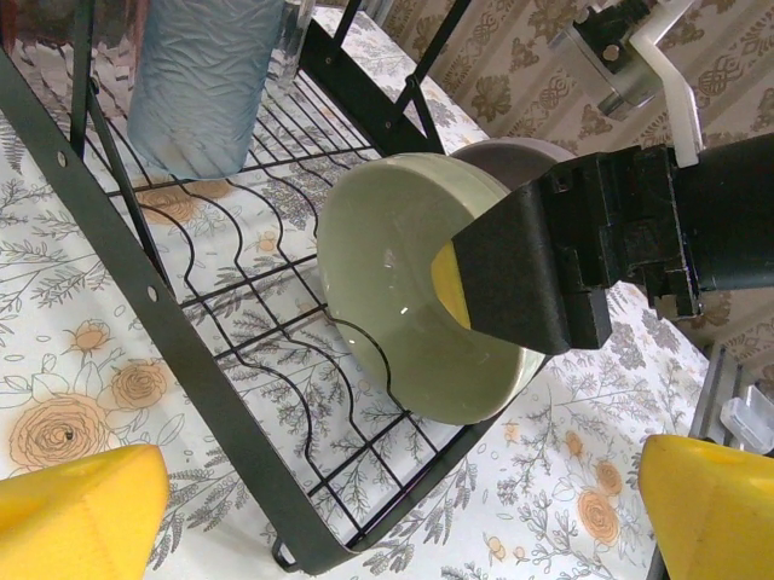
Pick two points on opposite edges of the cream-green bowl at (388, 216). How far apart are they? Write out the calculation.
True size ≈ 15.0 cm
Opposite edges: (397, 155), (454, 422)
Size in pixels = √((454 - 397)² + (422 - 155)²) = 273 px
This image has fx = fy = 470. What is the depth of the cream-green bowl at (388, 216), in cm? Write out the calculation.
Distance from the camera = focal length · true size / size in pixels = 470 · 15.0 / 273 = 25.8 cm
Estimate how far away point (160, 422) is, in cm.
25.1
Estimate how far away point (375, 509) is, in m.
0.279
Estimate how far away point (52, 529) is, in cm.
6.5
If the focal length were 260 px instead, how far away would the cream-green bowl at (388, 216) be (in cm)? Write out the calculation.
Distance from the camera = focal length · true size / size in pixels = 260 · 15.0 / 273 = 14.3 cm
